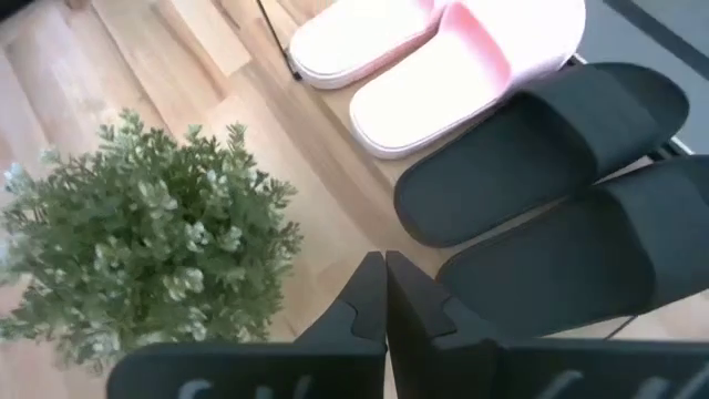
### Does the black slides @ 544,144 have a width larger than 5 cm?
Yes

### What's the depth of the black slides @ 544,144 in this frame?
29.7 cm

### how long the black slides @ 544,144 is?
25.6 cm

